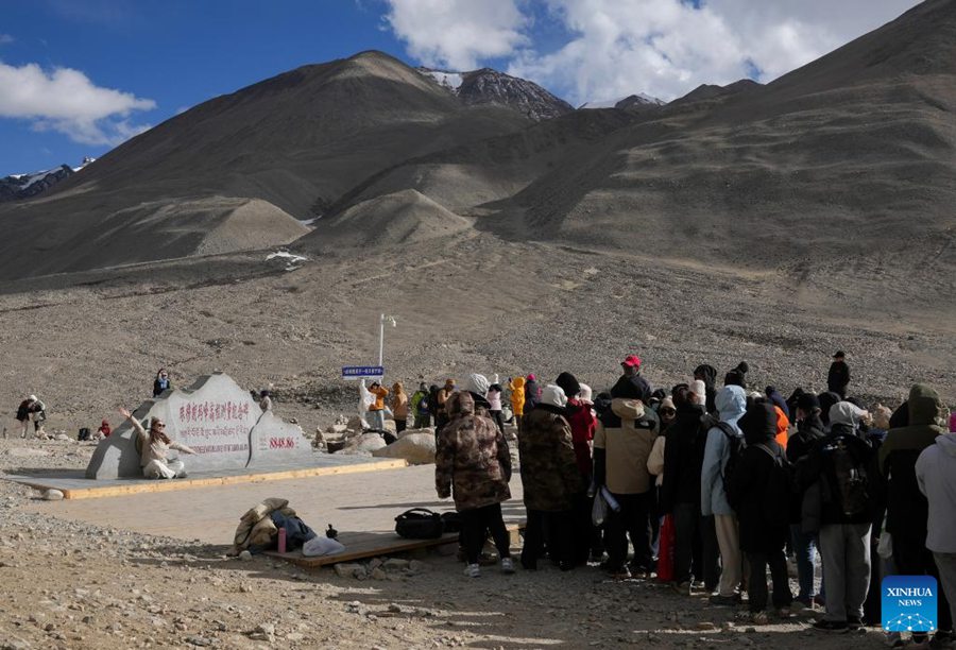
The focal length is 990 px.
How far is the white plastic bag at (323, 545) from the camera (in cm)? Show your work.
Edges: (301, 552), (344, 546)
Real span: about 36.8 cm
Span in pixels = sqrt((344 - 301)^2 + (552 - 546)^2) = 43 px
Distance = focal length * real span / span in pixels = 990 * 36.8 / 43 = 847.3 cm
